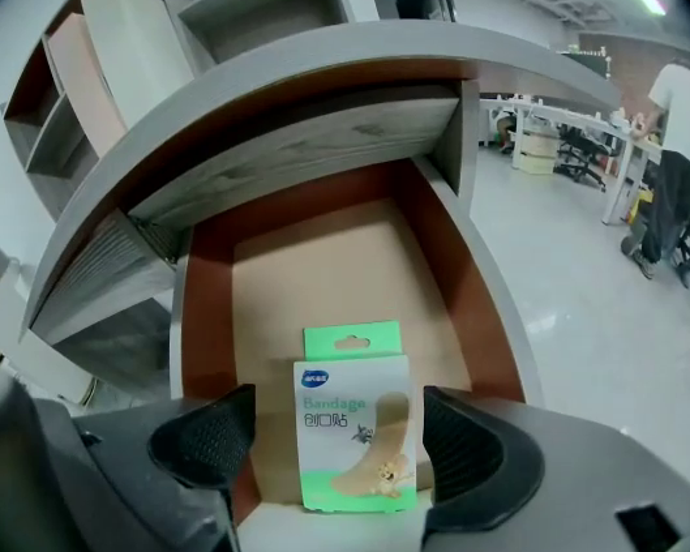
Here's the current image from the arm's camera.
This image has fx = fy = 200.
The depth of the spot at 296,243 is 18.3 cm.
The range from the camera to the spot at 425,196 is 13.2 cm.
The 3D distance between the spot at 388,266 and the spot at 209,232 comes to 15.9 cm.
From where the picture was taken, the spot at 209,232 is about 15.3 cm away.
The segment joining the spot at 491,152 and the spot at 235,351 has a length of 347.4 cm.
